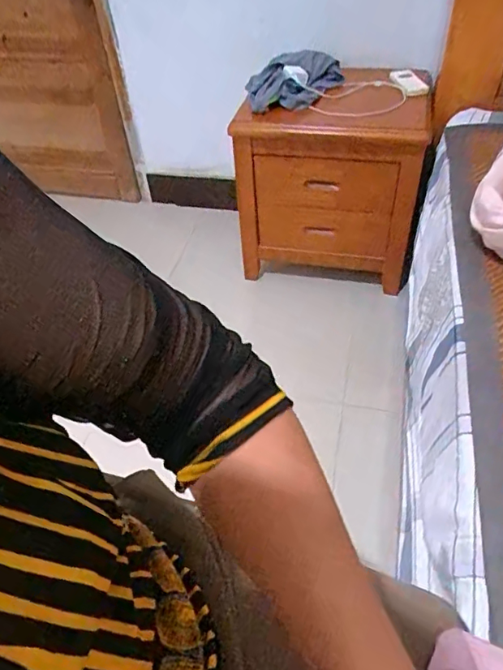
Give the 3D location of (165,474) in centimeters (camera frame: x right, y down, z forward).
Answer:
(-5.9, 9.5, 34.1)

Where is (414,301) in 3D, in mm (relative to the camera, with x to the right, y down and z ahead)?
(338, -70, 1035)

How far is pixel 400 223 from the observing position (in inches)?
53.58

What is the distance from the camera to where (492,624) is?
48.1 centimetres

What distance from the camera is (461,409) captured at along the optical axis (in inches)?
25.92

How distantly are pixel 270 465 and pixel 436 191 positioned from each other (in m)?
1.019

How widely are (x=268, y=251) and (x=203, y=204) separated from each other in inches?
19.93

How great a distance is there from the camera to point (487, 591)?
500 millimetres

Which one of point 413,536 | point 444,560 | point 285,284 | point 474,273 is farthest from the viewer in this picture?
point 285,284

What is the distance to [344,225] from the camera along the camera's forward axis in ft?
4.690

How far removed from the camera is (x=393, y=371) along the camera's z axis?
5.330 ft

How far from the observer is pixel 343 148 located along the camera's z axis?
123.2cm

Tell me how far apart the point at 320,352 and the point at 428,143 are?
78.9 cm

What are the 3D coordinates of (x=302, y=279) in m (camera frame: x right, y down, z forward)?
(0.166, -0.182, 1.630)

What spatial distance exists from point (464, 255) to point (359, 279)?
66.7 cm

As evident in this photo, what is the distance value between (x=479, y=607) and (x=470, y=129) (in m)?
1.005

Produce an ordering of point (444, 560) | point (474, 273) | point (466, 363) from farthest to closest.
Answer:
point (474, 273) > point (466, 363) > point (444, 560)

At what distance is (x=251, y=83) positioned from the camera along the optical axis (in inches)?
55.96

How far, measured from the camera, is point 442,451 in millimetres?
673

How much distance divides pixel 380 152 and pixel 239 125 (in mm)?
367

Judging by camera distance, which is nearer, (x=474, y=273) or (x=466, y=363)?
(x=466, y=363)

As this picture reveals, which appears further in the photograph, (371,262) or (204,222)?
(204,222)

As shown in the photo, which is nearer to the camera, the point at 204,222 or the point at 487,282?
the point at 487,282
